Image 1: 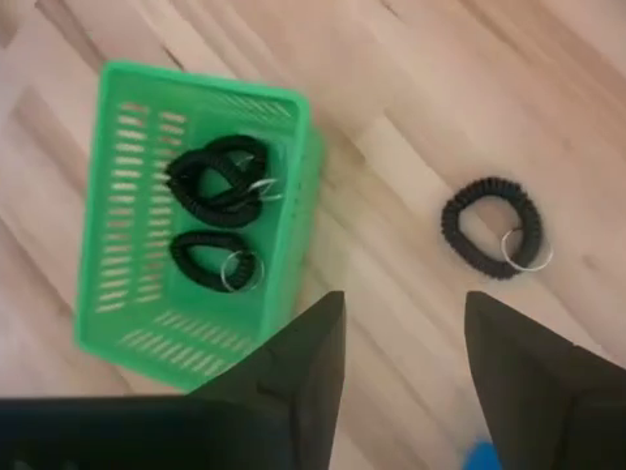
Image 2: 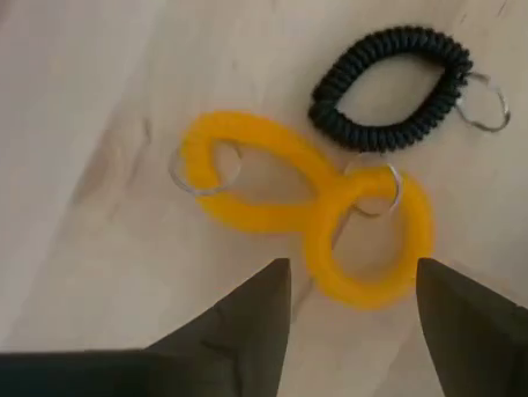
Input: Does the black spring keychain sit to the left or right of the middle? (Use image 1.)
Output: Right
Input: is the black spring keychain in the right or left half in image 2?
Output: Right
